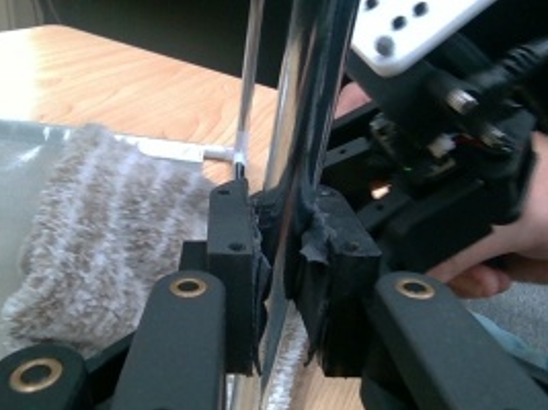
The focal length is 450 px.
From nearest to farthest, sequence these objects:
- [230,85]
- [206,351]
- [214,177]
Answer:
[206,351], [214,177], [230,85]

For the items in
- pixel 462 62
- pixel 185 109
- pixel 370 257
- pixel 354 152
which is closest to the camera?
pixel 370 257

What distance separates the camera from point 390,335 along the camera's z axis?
0.231 ft

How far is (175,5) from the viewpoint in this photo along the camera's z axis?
3.794 feet

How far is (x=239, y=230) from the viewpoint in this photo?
0.285 ft

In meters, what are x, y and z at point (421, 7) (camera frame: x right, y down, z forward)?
(0.043, -0.058, 0.136)

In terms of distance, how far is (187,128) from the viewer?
1.338 feet

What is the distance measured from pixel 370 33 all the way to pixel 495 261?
0.431 ft

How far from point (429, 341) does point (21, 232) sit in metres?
0.251

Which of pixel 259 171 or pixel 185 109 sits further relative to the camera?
pixel 185 109

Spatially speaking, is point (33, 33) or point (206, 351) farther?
point (33, 33)

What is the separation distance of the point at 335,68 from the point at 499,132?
9.8cm

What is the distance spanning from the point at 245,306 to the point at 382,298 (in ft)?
0.079

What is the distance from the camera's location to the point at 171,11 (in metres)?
1.171

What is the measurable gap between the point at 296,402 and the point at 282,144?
144 mm

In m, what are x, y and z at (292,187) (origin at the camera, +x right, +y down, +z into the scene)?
(0.003, -0.003, 0.090)

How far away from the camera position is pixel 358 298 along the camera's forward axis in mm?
82

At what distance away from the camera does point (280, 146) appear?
88 millimetres

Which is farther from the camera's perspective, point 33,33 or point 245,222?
point 33,33

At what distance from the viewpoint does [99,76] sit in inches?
18.88

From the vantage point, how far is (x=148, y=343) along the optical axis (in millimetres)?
60

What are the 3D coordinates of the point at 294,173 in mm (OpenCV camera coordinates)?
(4, -6, 89)

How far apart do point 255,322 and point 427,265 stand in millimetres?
99
